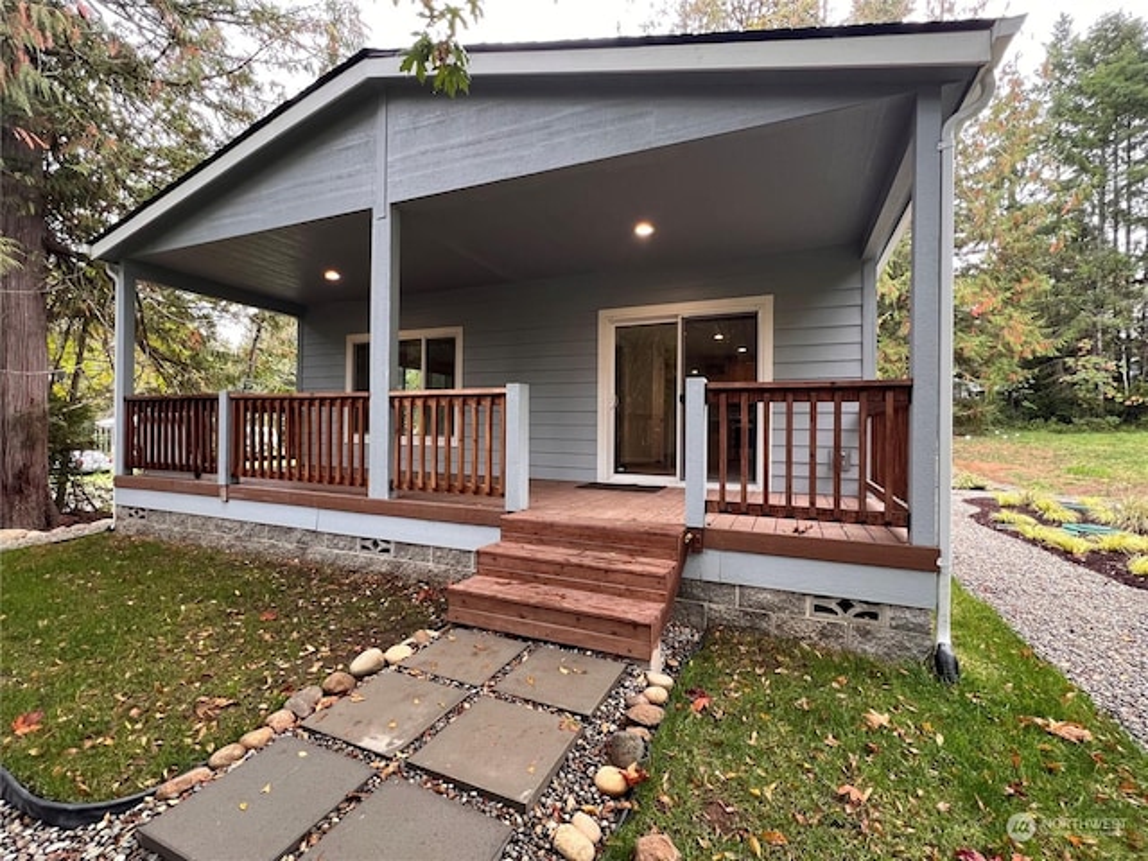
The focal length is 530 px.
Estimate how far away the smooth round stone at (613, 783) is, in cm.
192.2
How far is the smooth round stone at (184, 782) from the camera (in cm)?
192.7
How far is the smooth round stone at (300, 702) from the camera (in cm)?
244.7
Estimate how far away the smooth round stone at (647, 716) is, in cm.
233.8
